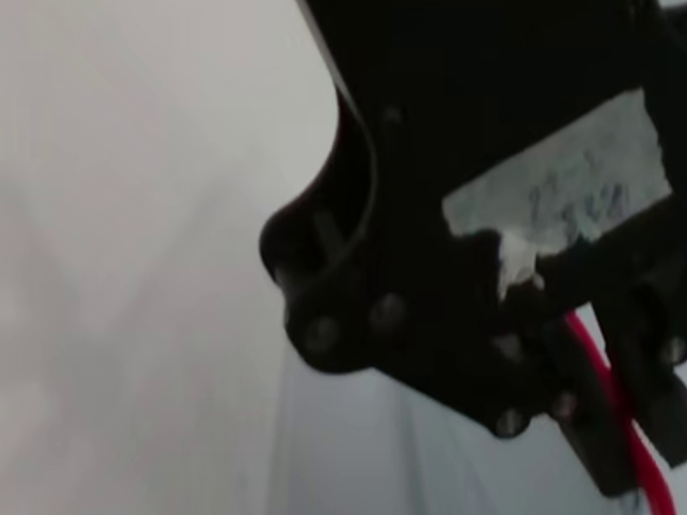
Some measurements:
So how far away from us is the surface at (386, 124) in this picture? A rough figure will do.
0.09 m

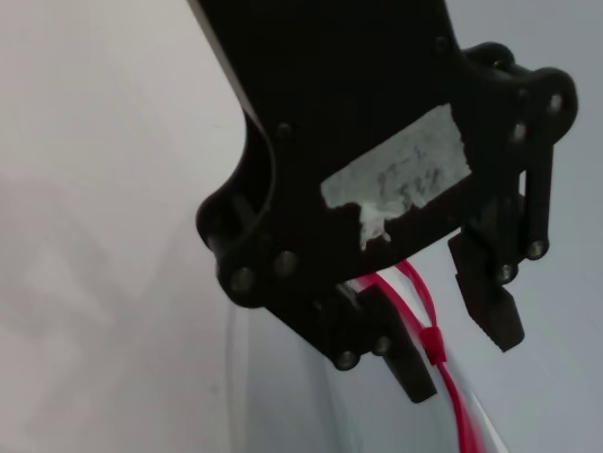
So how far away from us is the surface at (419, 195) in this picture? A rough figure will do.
0.09 m

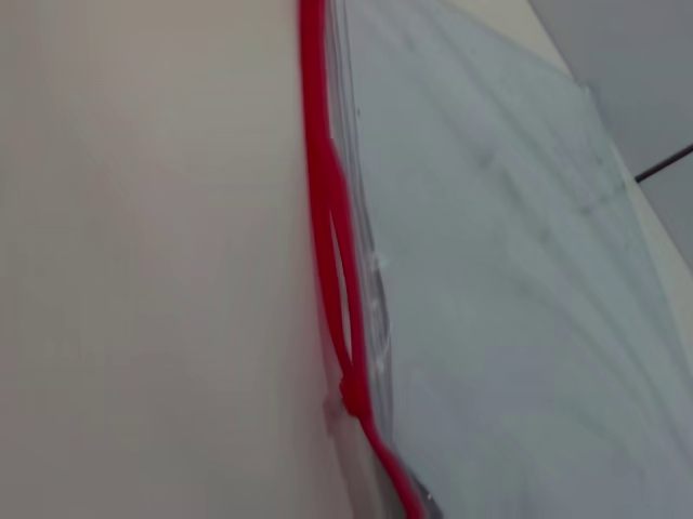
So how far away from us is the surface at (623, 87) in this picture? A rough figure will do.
0.42 m

